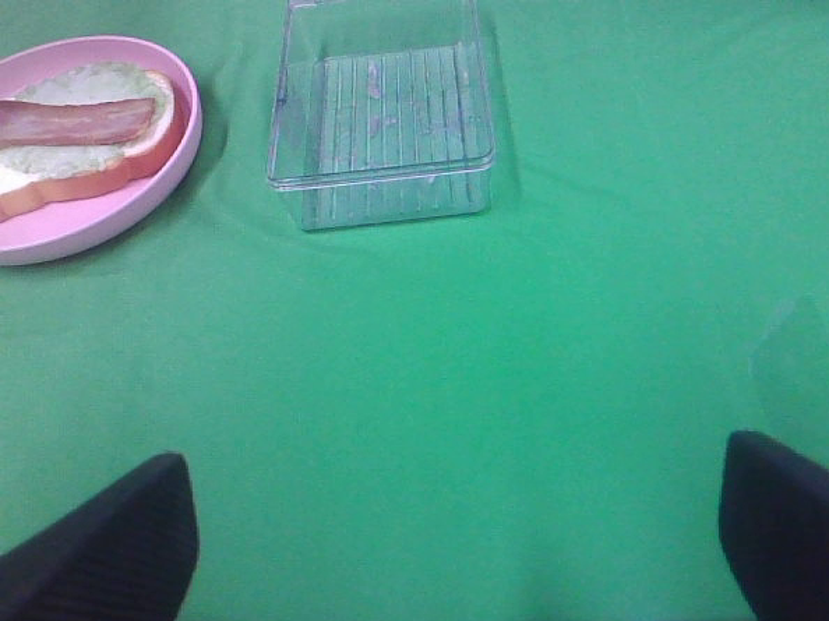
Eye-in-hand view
> Give me the side offset to the plate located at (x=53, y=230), measured from the fingertips.
Left by 9.5 inches
